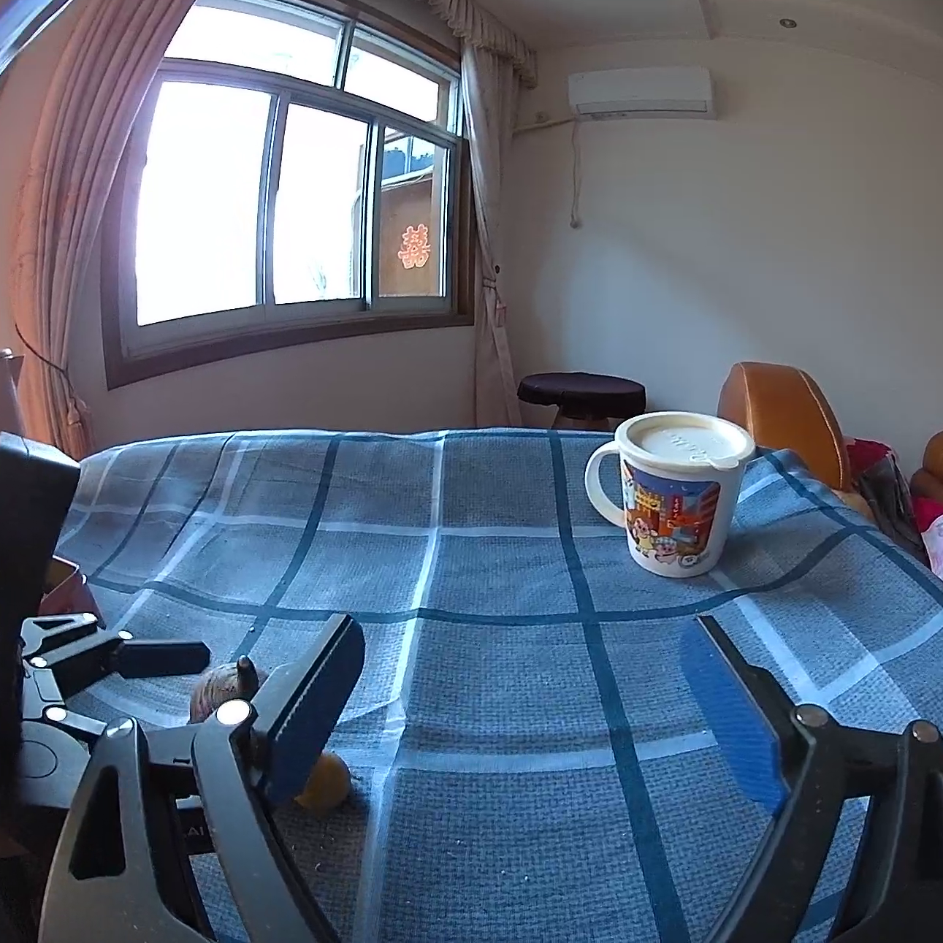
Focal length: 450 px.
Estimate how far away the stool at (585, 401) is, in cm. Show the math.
True size ≈ 57.5 cm
Edge pixels: (519, 397), (645, 405)
Size in pixels = √((645 − 519)² + (405 − 397)²) = 126 px
Depth = focal length × true size / size in pixels = 450 × 57.5 / 126 = 205.4 cm
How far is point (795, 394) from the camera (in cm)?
105.1
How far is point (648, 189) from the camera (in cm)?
186.5
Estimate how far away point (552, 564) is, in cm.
31.7
